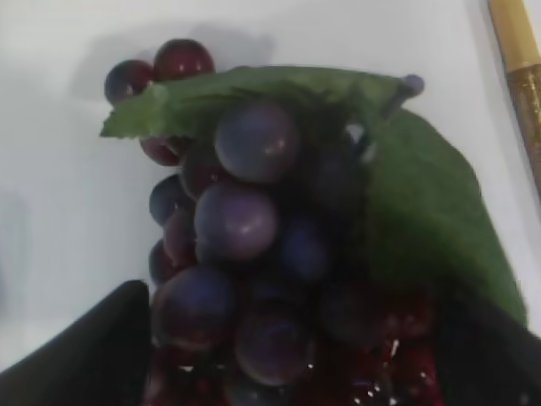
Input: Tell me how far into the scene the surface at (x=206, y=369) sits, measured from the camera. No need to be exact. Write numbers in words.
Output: Five inches
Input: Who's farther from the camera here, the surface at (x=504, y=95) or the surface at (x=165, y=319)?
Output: The surface at (x=504, y=95)
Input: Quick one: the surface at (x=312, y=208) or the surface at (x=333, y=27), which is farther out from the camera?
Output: The surface at (x=333, y=27)
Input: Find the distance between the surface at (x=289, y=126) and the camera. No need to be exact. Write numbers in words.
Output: Four inches
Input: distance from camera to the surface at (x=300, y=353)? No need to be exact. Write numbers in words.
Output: Four inches
